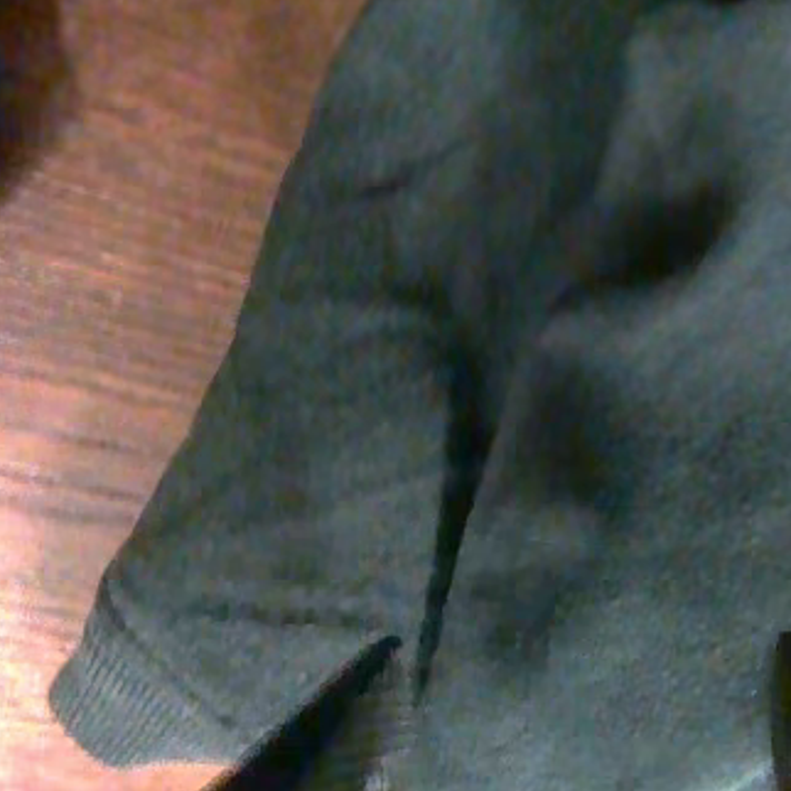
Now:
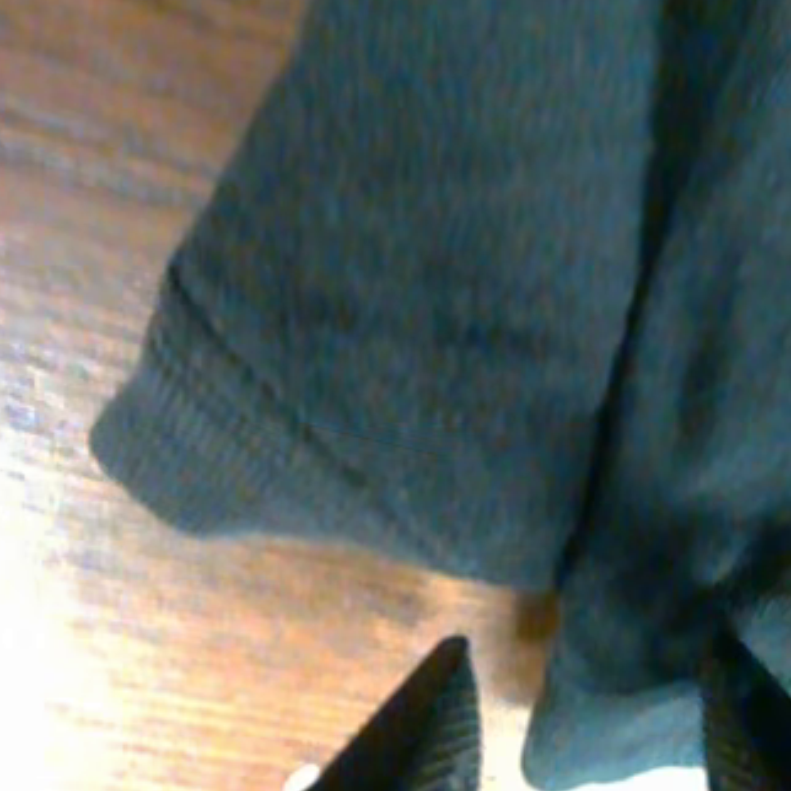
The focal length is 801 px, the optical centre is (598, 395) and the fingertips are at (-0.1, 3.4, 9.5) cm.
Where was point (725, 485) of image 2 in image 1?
[516, 735]
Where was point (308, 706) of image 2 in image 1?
out of view
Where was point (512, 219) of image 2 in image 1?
[337, 538]
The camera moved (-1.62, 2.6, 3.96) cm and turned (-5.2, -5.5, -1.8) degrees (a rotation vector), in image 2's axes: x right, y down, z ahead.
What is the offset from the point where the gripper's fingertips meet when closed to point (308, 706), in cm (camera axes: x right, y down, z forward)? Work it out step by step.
In image 1: out of view, so can't triangulate
Depth ~ 10.6 cm
Right of the camera = (x - centre x) * depth / focal length = (308 - 598) * 10.6 / 801 = -3.8 cm
Down from the camera = (y - centre y) * depth / focal length = (706 - 395) * 10.6 / 801 = 4.1 cm
Offset = (right, down, depth) - fingertips = (-3.8, 4.1, 10.6) - (-0.1, 3.4, 9.5) = (-3.7, 0.7, 1.1) cm
Between the fingers? maybe
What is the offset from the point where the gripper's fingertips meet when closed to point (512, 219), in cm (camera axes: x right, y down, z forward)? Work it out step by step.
In image 1: (337, 538)
Lens distortion: small
Corrected for the turn = (337, 538) rotated by (5.2, 5.5, 1.8) degrees = (419, 454)
Parallax in y = 454 - 219 = 235 px
Pixels from centre = 454 - 395 = 59 px
Depth = (focal length * move down - pixels from centre * move ahead) / parallax = (801 * 2.6 - 59 * 3.96) / 235 = (2082.6 - 233.64) / 235 = 1848.96 / 235 = 7.9 cm
Right of the camera = (x - centre x) * depth / focal length = (512 - 598) * 7.9 / 801 = -0.8 cm
Down from the camera = (y - centre y) * depth / focal length = (219 - 395) * 7.9 / 801 = -1.7 cm
Offset = (right, down, depth) - fingertips = (-0.8, -1.7, 7.9) - (-0.1, 3.4, 9.5) = (-0.7, -5.1, -1.6) cm
Between the fingers? no
